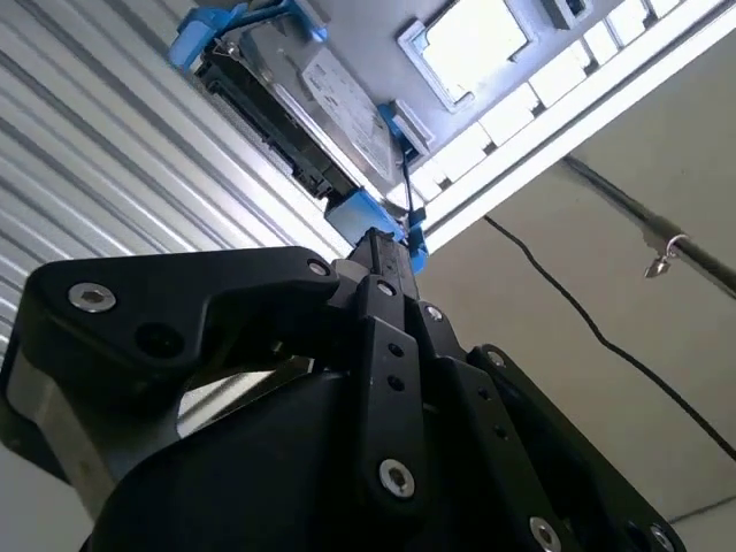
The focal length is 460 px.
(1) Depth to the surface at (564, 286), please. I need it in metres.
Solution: Roughly 1.446 meters
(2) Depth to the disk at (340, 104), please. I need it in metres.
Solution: Roughly 0.219 meters
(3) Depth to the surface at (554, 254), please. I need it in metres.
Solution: Roughly 1.373 meters
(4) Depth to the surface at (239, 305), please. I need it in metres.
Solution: Roughly 0.092 meters
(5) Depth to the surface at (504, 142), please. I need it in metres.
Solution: Roughly 0.328 meters
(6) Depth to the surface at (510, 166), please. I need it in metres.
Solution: Roughly 0.340 meters
